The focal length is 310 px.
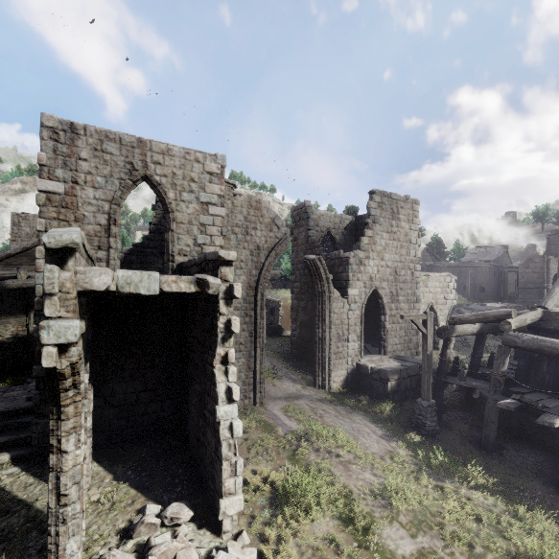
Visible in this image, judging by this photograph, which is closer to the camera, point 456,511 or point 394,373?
point 456,511

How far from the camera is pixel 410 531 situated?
709 centimetres

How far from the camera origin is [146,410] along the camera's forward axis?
36.4 feet

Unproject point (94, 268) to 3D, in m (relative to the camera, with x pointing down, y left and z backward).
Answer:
(-0.18, 3.32, -5.65)

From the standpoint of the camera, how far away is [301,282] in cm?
2046

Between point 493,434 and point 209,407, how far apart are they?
10.2 metres

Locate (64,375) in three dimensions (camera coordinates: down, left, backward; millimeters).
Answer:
(1695, 3761, -5475)

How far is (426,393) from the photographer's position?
12.0 m

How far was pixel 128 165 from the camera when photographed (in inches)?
441

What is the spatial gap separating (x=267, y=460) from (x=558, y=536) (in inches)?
304

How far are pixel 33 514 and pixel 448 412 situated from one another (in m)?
15.2

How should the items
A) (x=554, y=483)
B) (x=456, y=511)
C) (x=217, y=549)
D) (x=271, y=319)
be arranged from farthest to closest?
(x=271, y=319)
(x=554, y=483)
(x=456, y=511)
(x=217, y=549)

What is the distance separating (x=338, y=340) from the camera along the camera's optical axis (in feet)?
52.6

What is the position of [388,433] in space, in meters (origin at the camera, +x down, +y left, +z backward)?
(5.95, -4.22, -11.48)

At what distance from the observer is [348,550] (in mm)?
6584

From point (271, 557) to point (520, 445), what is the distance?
34.7 feet

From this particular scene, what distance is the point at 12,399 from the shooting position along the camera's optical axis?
12061 millimetres

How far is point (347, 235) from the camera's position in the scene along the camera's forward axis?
78.2 ft

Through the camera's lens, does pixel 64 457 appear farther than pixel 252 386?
No

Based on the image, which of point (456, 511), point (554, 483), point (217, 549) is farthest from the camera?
point (554, 483)

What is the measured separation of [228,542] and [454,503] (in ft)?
20.1

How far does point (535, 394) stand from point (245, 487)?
1070 cm

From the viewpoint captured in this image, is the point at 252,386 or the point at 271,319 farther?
the point at 271,319
